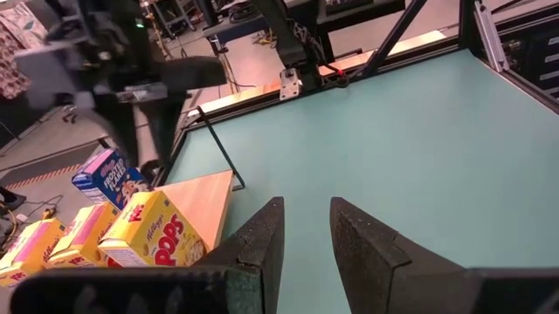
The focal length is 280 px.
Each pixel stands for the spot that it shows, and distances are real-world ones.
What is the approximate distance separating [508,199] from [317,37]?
829mm

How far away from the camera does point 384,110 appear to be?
566 millimetres

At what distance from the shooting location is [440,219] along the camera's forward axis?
1.178 feet

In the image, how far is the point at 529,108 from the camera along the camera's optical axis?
1.470ft

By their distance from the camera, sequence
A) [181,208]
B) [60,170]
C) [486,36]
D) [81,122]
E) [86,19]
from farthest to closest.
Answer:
[81,122]
[60,170]
[486,36]
[181,208]
[86,19]

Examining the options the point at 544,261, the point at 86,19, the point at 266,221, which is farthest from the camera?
the point at 544,261

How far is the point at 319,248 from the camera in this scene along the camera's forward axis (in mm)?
387

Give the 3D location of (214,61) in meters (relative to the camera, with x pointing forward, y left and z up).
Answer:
(0.256, 0.061, 0.089)

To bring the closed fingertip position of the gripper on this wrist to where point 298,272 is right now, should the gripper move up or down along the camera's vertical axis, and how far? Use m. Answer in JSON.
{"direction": "down", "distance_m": 0.129}

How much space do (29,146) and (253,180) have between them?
5134 millimetres

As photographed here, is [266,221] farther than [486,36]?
No

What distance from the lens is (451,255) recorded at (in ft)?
1.061

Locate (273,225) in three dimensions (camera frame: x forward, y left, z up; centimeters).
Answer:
(8.0, 0.2, -1.9)

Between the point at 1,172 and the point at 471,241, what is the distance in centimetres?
511.8

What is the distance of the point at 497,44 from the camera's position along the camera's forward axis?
1.813 feet

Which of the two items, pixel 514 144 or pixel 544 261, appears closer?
pixel 544 261

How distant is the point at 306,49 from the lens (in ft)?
2.062

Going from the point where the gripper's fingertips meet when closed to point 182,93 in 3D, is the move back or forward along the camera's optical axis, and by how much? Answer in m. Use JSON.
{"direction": "forward", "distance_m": 0.159}

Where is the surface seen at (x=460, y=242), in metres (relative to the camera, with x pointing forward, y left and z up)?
(0.331, -0.211, -0.097)

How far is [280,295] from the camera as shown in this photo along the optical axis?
35.5 centimetres

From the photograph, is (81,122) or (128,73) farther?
(81,122)

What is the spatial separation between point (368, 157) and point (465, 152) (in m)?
0.144

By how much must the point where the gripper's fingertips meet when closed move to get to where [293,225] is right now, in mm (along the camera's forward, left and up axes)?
(321, -8, -81)

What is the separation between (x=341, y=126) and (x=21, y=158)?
4931 mm

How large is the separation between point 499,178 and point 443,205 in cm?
8.4

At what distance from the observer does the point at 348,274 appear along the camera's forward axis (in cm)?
8.4

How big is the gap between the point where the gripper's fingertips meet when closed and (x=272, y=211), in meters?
0.023
